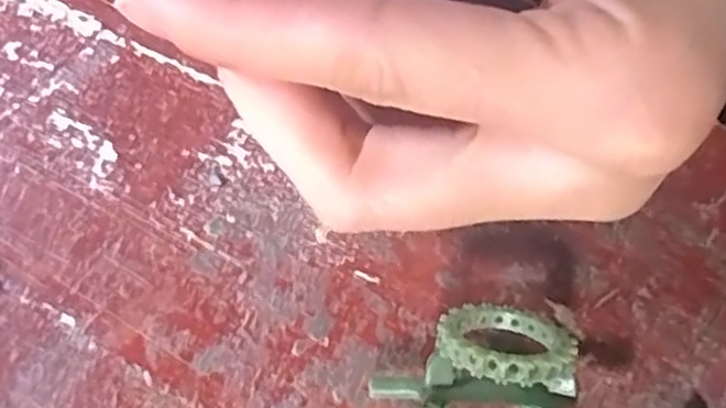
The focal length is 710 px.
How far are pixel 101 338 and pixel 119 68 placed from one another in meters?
0.07

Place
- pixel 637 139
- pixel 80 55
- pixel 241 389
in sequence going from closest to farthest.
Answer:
pixel 637 139 → pixel 241 389 → pixel 80 55

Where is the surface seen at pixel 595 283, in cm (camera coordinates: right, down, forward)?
(5.1, 1.7, 15.8)

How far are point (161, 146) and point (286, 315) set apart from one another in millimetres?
50

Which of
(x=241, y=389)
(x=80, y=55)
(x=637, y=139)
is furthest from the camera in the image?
(x=80, y=55)

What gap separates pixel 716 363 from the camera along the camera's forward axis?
153mm

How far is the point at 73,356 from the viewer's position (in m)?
0.15

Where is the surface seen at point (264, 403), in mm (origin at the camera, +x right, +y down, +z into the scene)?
(-20, 41, 149)

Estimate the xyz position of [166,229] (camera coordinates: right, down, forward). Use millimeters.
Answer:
(-44, 5, 160)

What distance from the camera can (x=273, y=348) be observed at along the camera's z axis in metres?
0.15

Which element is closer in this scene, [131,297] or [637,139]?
[637,139]

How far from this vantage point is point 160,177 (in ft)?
0.54

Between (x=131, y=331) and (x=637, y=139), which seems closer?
(x=637, y=139)

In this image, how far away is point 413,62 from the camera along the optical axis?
0.10m

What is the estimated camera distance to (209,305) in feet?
0.51

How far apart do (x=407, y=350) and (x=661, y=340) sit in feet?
0.18

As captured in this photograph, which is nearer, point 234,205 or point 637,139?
point 637,139

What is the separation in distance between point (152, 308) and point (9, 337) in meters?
0.03

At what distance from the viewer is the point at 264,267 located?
0.16 meters

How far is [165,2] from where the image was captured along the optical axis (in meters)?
0.11

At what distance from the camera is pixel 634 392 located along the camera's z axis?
5.98 inches

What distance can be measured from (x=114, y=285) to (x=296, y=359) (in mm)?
43
